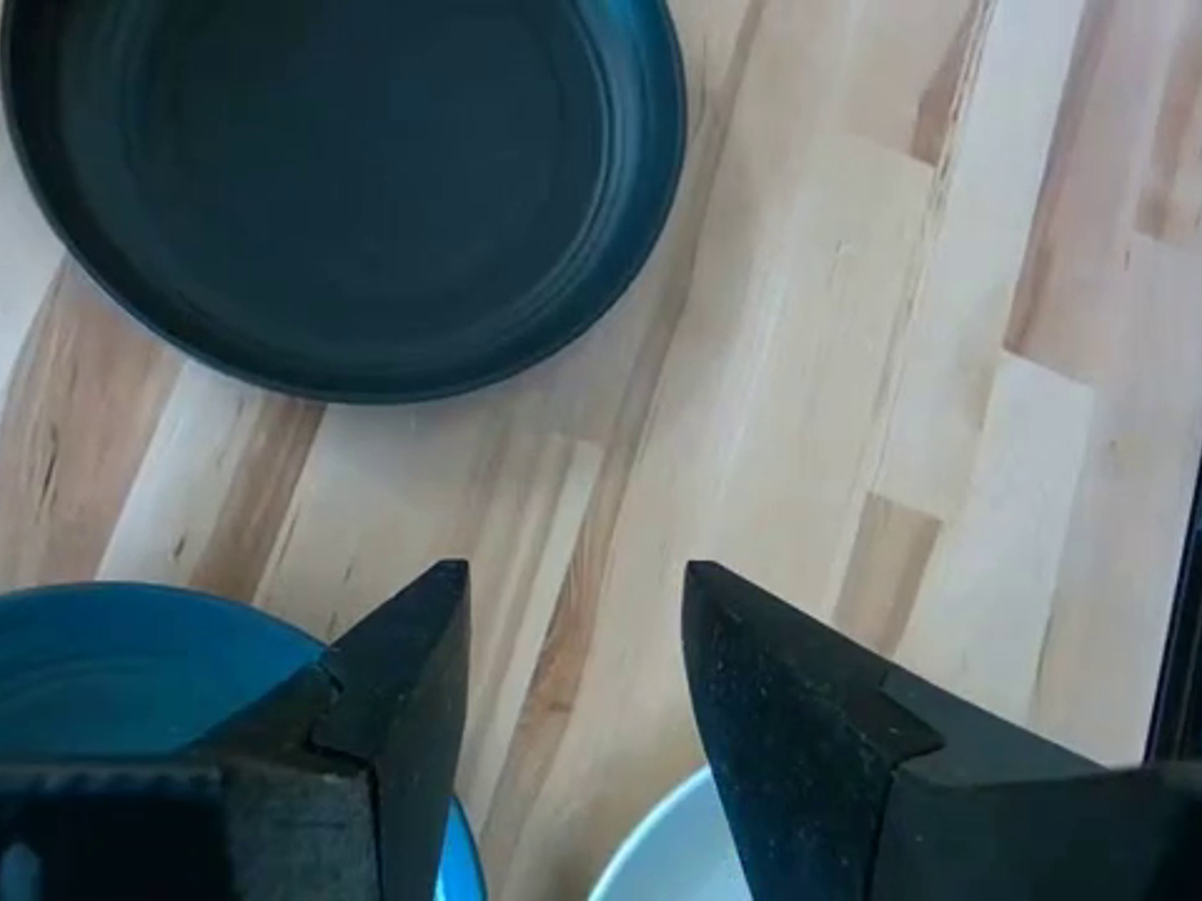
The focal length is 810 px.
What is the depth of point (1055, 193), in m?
0.314
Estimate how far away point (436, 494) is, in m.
0.254
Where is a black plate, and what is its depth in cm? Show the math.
Location: (354, 178)
Endpoints: (41, 201), (669, 201)
Span in pixels = 669 - 41 = 628 px
Physical span: about 17.9 cm
Distance from the camera = focal length * physical span / span in pixels = 810 * 17.9 / 628 = 23.1 cm
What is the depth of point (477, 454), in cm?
25.8
